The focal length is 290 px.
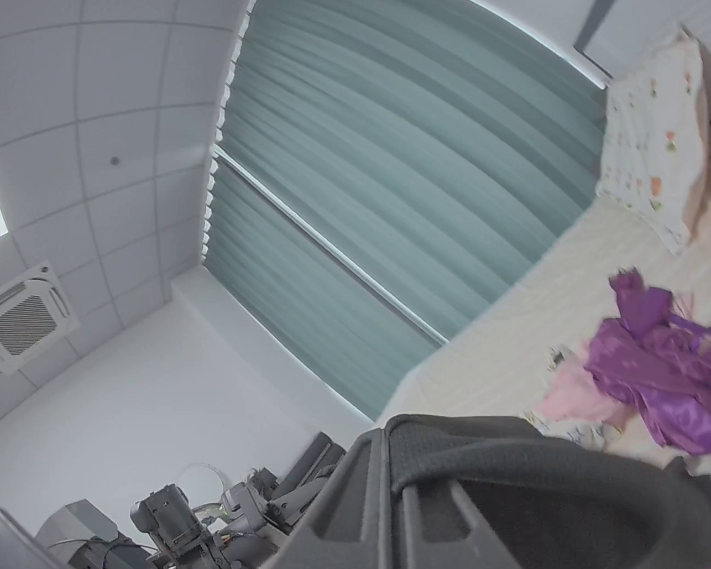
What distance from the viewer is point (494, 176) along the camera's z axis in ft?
4.496

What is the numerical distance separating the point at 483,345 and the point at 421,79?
139.2cm

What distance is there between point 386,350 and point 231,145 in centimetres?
223.2

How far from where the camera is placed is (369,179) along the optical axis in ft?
5.798

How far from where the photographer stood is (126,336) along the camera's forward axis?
111.90 inches

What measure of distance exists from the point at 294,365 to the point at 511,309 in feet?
8.403

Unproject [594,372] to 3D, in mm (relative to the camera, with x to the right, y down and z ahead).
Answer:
(355, 135, 333)

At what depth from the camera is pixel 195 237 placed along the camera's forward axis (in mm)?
3049

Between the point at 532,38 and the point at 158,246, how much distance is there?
3.409m

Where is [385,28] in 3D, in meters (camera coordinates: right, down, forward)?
(0.136, -1.425, 1.260)

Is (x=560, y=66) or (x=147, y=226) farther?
(x=147, y=226)

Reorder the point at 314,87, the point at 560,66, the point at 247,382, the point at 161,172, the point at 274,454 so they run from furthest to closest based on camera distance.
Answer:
the point at 247,382 → the point at 274,454 → the point at 161,172 → the point at 314,87 → the point at 560,66

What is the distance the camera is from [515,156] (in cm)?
126.9

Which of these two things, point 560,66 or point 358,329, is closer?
point 560,66

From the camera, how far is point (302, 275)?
251.0 centimetres

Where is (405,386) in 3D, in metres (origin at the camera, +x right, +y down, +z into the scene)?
(0.307, 0.642, 1.719)

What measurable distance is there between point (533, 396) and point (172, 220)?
314.9 centimetres

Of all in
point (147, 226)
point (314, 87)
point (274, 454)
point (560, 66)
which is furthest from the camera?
point (274, 454)

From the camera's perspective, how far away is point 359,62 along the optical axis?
1.430 m

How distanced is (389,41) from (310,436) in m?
3.489

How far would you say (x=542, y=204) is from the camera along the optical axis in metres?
1.298

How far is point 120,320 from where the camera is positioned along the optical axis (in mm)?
2726
